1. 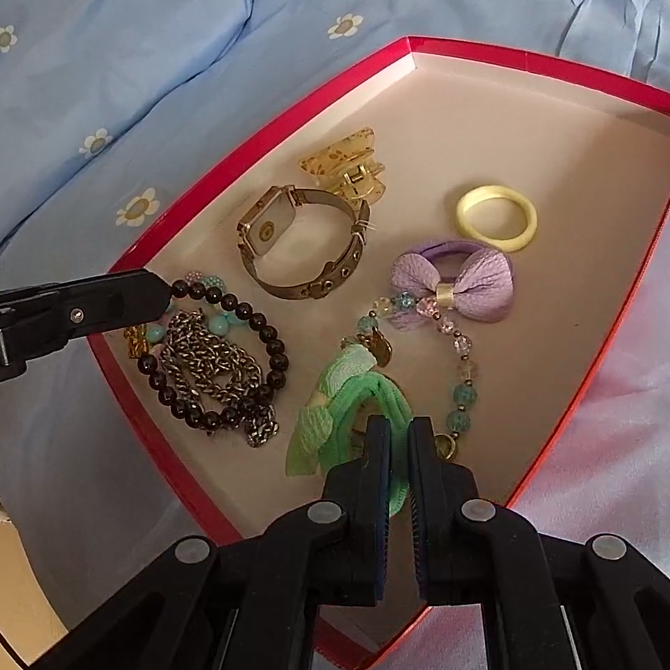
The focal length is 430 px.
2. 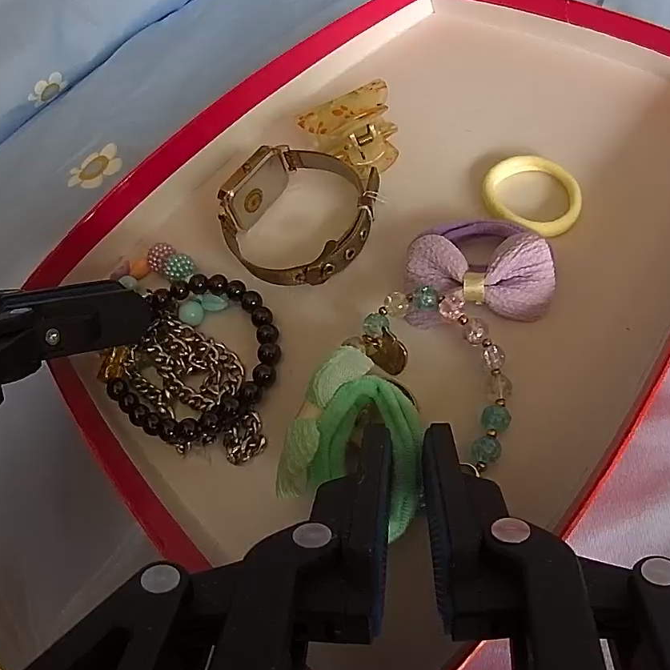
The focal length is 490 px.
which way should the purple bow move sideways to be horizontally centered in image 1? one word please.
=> left
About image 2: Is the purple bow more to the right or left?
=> right
